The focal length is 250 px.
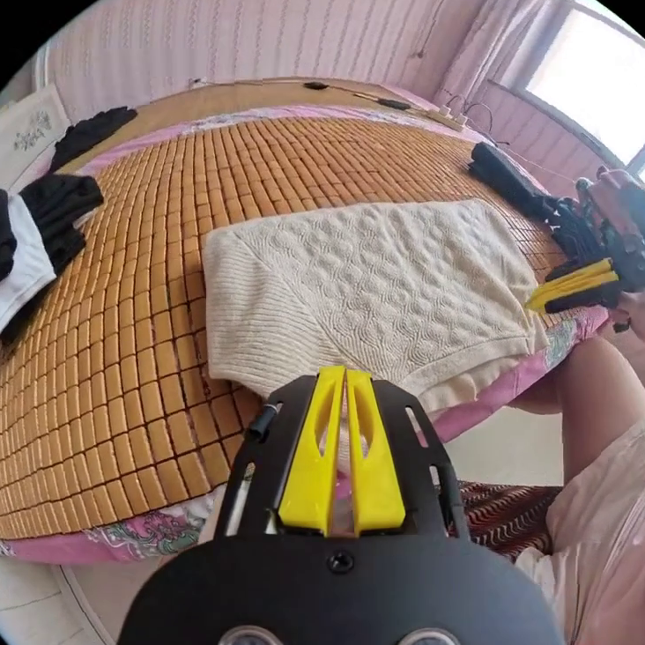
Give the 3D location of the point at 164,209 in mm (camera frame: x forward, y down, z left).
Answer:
(380, -211, 284)

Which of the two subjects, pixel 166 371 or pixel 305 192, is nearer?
pixel 166 371

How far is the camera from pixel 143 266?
1.019 feet

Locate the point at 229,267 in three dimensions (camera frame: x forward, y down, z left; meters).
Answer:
(0.261, -0.061, 0.101)

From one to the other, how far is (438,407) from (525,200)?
71.4 centimetres

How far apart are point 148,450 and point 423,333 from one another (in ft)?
1.067

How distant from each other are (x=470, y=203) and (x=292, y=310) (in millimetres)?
382

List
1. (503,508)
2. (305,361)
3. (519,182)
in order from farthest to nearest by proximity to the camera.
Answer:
(519,182)
(503,508)
(305,361)

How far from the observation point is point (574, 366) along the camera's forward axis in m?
0.335

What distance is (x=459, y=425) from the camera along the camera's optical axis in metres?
0.265

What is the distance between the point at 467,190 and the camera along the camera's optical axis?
1.782 feet

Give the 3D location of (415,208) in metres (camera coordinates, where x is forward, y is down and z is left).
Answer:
(0.346, -0.179, -0.136)

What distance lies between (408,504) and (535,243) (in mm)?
716

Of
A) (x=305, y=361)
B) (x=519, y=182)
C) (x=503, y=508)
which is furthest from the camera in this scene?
(x=519, y=182)

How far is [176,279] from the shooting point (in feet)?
0.984

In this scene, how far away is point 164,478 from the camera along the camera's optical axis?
0.605 ft

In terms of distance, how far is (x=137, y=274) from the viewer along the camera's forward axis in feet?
0.991

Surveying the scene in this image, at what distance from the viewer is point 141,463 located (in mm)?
188

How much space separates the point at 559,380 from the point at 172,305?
0.706m

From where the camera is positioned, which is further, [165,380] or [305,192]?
[305,192]

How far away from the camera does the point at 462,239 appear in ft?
1.095

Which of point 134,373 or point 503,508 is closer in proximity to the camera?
point 134,373

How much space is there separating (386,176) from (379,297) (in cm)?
37.6
